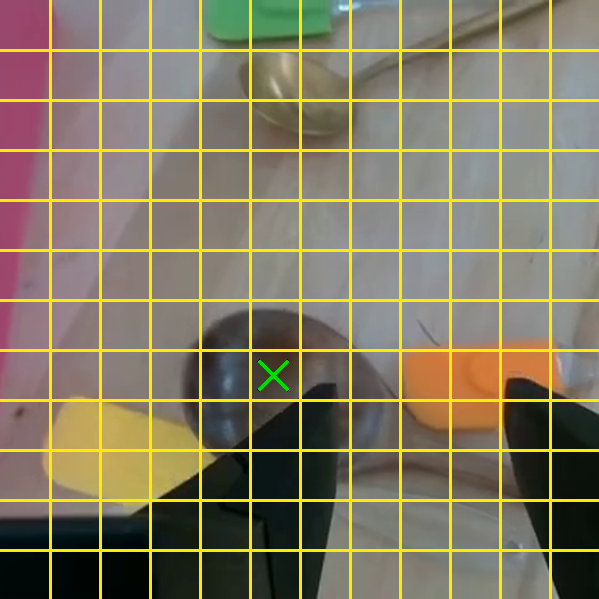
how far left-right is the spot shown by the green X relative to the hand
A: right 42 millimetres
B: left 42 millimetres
B: left 42 millimetres
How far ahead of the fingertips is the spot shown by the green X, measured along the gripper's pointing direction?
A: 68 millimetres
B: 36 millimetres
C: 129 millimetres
A: 68 millimetres
